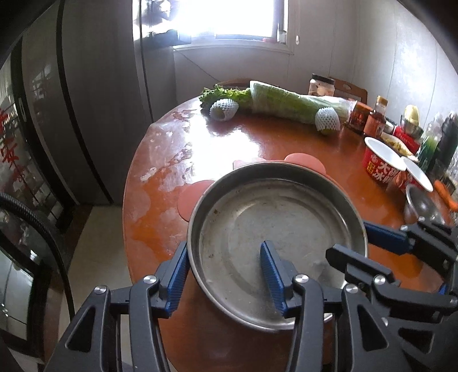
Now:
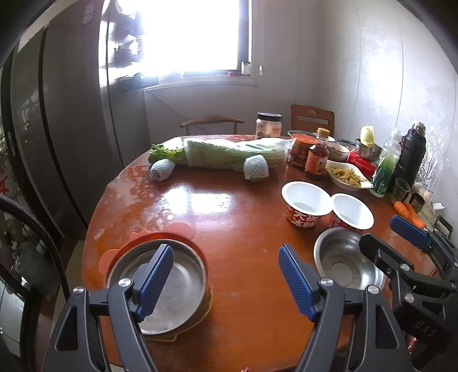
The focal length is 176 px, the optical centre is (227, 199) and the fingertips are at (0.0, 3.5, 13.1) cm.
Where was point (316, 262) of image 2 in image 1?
[413, 209]
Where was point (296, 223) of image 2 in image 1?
[377, 176]
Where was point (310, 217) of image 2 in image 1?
[392, 171]
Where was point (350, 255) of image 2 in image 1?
[424, 214]
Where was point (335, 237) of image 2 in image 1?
[414, 194]
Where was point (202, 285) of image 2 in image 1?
[349, 222]
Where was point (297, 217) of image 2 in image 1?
[380, 170]
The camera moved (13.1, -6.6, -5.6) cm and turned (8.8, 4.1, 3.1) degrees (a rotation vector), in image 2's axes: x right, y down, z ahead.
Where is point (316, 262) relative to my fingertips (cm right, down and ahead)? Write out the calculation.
In image 1: (413, 209)
Lens distortion: too large to triangulate
Estimated depth: about 21.3 cm
Right of the camera: about 12.4 cm
Down from the camera: about 8.8 cm
Offset = (right, down, depth) - fingertips = (12.4, 8.8, 21.3) - (0.0, 3.5, 13.1) = (12.4, 5.3, 8.2) cm
Between the fingers? no
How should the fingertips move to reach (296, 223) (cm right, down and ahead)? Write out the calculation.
In image 1: (377, 176)
Lens distortion: too large to triangulate
Estimated depth: about 32.1 cm
Right of the camera: about 13.4 cm
Down from the camera: about 4.6 cm
Offset = (right, down, depth) - fingertips = (13.4, 4.6, 32.1) - (0.0, 3.5, 13.1) = (13.4, 1.1, 19.0) cm
Between the fingers? no
